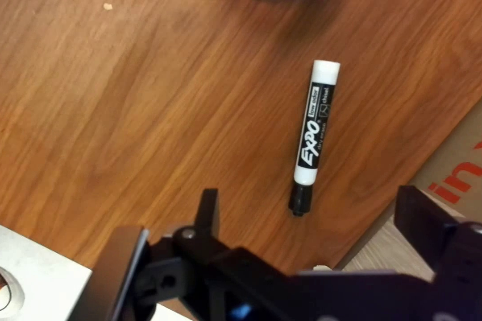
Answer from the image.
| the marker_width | 1.6cm |
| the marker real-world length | 11.8cm |
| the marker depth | 22.9cm |
